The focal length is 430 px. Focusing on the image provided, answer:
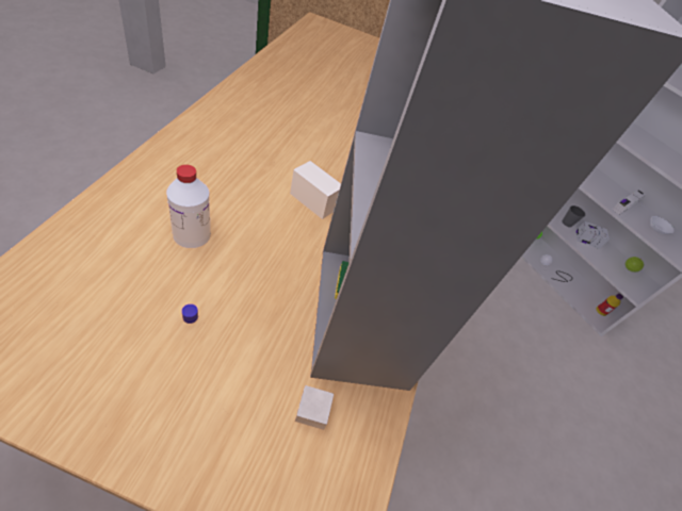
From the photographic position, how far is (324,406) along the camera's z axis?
60.5 cm

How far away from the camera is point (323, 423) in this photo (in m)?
0.590

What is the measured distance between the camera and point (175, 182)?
0.681m

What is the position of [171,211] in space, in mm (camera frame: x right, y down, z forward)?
(-281, -73, 706)

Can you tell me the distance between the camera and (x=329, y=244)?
794 mm

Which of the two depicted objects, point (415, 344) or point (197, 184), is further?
point (197, 184)

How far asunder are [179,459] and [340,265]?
0.405 meters

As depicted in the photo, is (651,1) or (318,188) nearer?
(651,1)

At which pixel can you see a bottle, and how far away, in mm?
(189, 209), 689 mm

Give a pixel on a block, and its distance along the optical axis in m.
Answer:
(314,188), 0.843 m

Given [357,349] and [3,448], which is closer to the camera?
[357,349]

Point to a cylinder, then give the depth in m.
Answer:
(190, 313), 0.659 m

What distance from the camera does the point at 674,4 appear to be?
1.517 m

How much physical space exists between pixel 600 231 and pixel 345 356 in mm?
1893

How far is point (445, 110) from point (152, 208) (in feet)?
2.158

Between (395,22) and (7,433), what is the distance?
0.684 metres

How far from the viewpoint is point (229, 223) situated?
81.9 cm

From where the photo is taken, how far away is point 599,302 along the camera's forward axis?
2.169 meters

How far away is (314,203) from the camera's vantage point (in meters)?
0.867

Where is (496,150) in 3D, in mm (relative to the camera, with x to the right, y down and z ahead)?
(120, -81, 329)
